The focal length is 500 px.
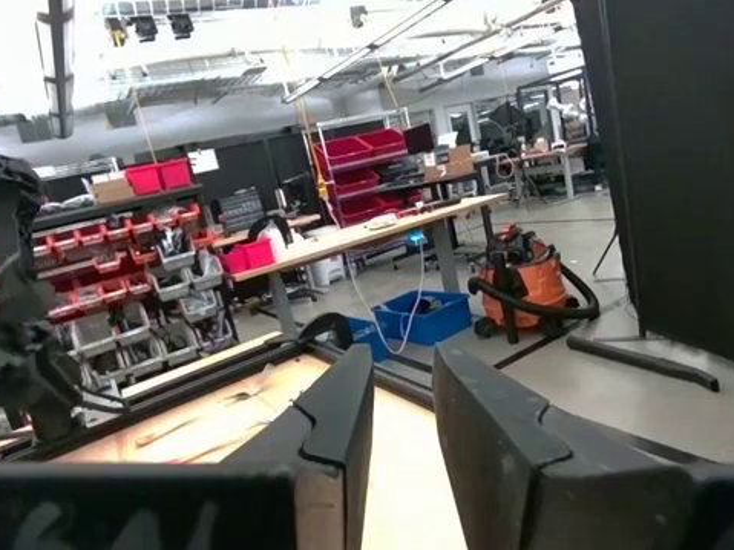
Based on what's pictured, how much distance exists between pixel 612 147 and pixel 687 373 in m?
1.025

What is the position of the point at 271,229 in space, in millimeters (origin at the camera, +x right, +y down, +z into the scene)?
(-485, -233, 2512)

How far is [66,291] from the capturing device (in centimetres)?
210.5

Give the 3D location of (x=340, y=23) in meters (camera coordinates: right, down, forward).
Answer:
(-0.258, -2.450, 4.818)

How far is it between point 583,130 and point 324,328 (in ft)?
17.259

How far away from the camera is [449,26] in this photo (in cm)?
513.9

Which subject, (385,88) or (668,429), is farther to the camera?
(385,88)

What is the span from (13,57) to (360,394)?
486.0 cm

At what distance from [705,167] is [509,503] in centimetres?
219.0

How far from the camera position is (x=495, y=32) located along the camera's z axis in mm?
5210

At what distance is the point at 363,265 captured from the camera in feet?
16.139

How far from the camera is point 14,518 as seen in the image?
35 millimetres

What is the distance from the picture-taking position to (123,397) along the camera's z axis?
74.0 cm

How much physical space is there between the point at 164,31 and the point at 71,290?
10.316 ft

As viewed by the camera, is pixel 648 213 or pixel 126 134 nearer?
pixel 648 213

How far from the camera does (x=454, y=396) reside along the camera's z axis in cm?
8.7

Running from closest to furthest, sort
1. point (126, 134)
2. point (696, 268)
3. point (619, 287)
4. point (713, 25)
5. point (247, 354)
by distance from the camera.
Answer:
1. point (247, 354)
2. point (713, 25)
3. point (696, 268)
4. point (619, 287)
5. point (126, 134)

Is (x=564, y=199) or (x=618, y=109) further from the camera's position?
(x=564, y=199)

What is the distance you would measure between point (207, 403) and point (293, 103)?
4.823 m

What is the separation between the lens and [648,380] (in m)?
2.082

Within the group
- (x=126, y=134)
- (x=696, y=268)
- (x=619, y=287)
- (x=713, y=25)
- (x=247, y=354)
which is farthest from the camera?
(x=126, y=134)

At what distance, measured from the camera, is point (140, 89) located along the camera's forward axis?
4.609 metres

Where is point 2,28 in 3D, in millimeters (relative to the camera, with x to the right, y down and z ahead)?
(-2583, -1747, 3402)
